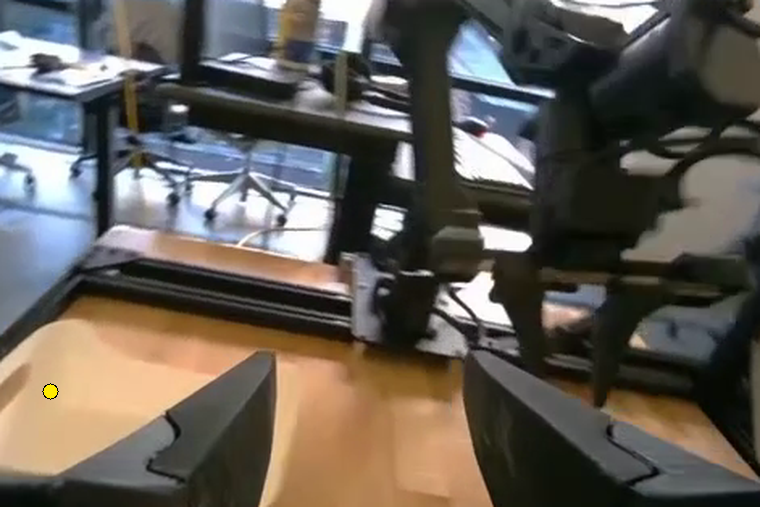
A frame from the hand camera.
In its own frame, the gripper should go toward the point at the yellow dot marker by 21.6 cm to the left and 15.2 cm down.
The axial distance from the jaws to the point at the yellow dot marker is 23.7 cm.
